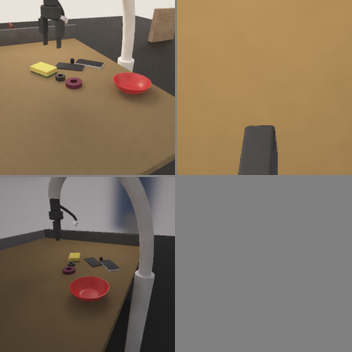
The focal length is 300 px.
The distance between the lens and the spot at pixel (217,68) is 312mm.
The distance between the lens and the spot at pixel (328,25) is 268mm.
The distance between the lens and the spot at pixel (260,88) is 327mm.
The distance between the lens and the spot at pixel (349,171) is 420mm.
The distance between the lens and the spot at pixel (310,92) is 327mm.
